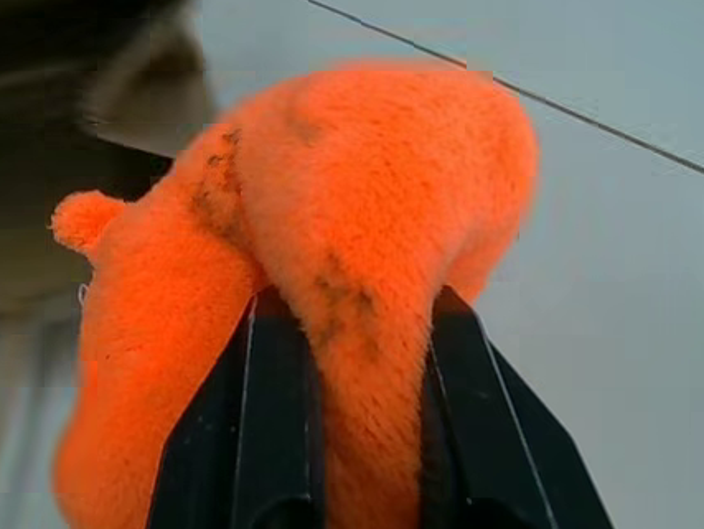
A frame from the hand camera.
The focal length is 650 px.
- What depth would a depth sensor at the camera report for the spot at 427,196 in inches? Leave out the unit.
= 3.1
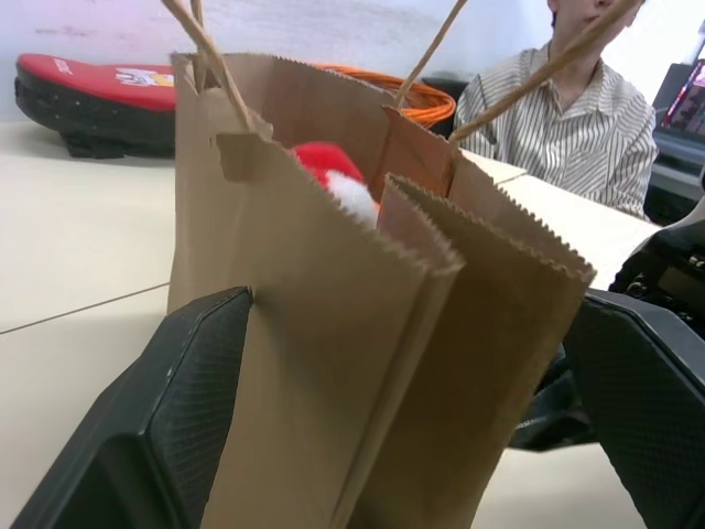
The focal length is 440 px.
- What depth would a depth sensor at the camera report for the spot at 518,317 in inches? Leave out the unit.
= 2.8
